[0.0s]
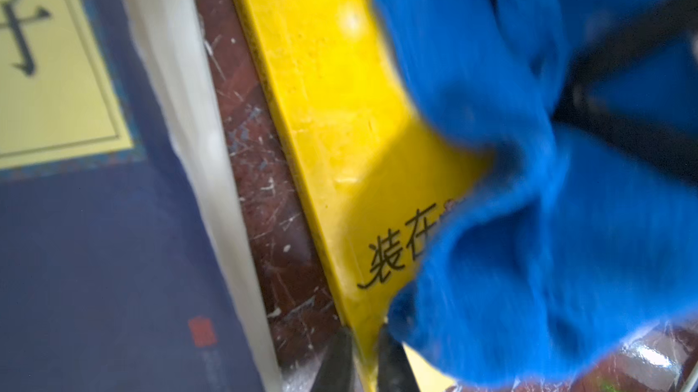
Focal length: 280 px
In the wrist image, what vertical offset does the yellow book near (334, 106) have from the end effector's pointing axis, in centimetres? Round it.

up by 7

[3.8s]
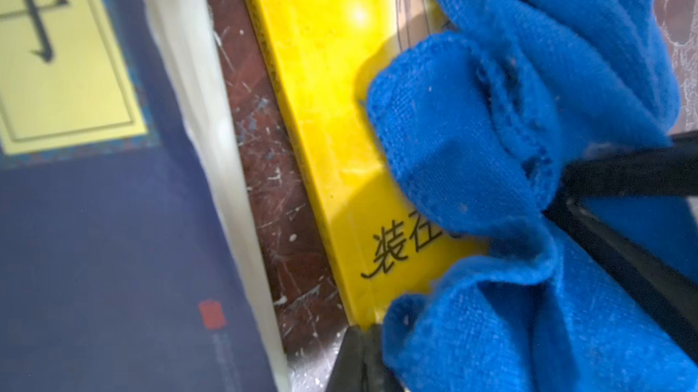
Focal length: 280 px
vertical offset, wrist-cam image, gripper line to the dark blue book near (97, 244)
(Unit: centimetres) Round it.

up by 5

